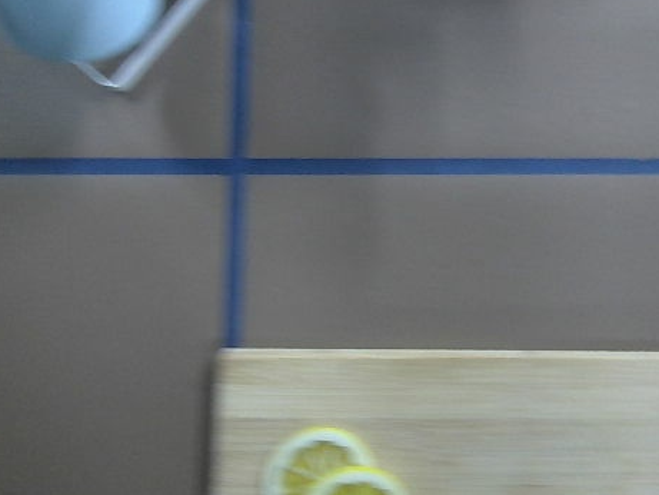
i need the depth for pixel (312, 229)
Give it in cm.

about 39.1 cm

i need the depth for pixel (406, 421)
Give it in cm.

about 37.7 cm

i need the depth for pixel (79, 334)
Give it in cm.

about 39.2 cm

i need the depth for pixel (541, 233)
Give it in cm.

about 38.9 cm

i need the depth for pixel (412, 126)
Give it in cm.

about 38.9 cm

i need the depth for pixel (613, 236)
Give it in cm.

about 38.9 cm

